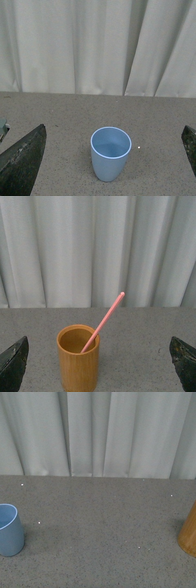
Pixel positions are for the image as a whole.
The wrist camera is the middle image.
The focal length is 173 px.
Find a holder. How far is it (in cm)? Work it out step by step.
Position in the image: (77, 365)
Edges: (59, 360), (98, 360)
Size in pixels = 98 - 59 = 39 px
Physical size ≈ 7.2 cm
Depth = focal length * physical size / size in pixels = 173 * 7.2 / 39 = 31.9 cm
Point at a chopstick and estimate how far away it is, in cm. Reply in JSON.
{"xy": [104, 321], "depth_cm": 31.2}
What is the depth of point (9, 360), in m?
0.08
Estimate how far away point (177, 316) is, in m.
0.60
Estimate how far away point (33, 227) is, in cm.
51.6
